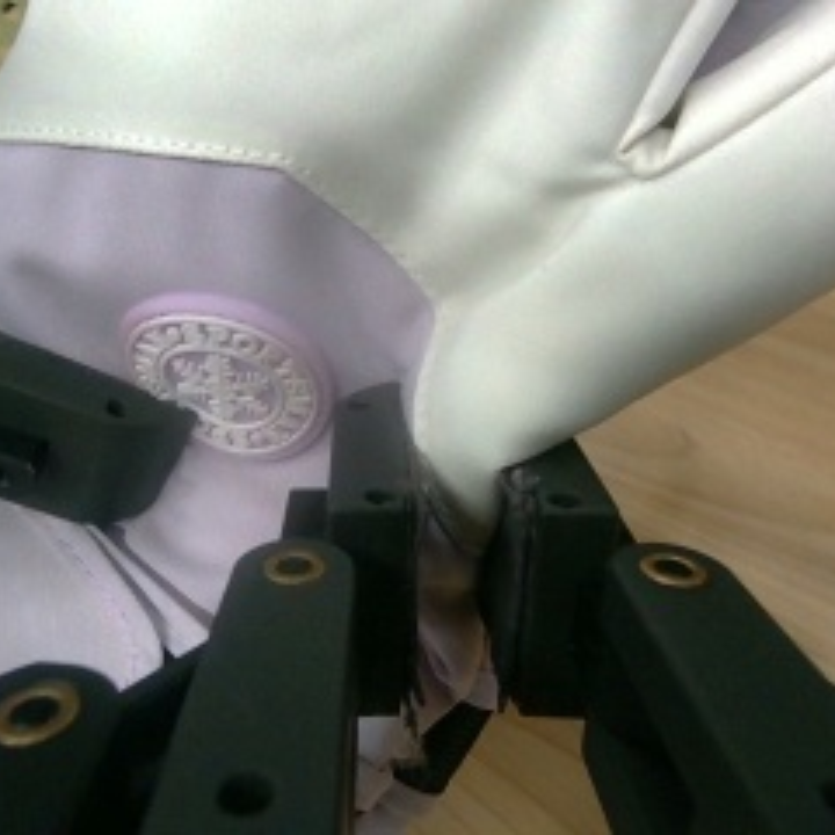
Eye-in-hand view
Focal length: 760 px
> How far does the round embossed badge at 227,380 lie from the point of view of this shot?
Approximately 9.5 cm.
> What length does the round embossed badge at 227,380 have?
Approximately 2.7 cm.
